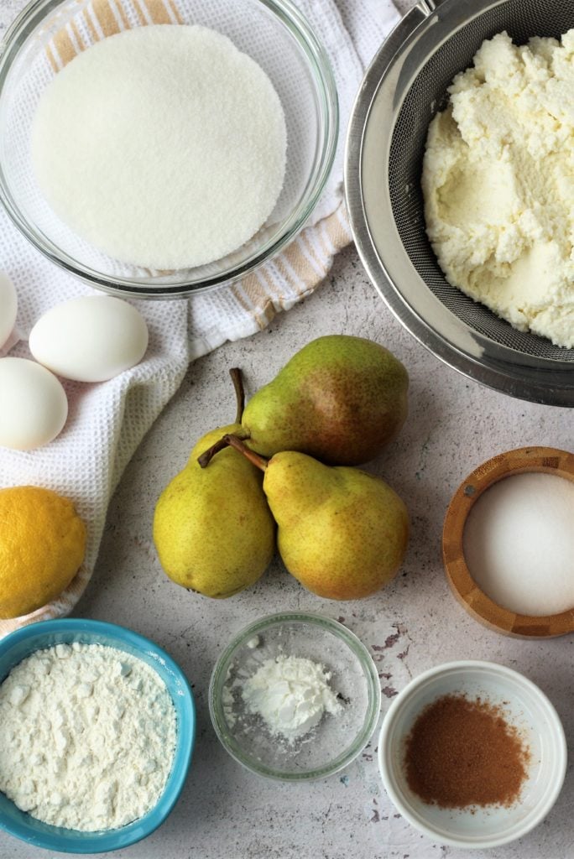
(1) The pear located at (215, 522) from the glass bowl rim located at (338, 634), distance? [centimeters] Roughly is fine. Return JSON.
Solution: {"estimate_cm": 10}
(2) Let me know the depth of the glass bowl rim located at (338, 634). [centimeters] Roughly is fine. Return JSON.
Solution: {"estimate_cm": 66}
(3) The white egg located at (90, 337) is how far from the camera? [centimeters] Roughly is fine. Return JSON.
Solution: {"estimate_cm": 63}
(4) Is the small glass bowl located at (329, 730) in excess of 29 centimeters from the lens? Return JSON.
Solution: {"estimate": true}
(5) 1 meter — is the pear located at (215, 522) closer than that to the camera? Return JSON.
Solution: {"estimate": true}
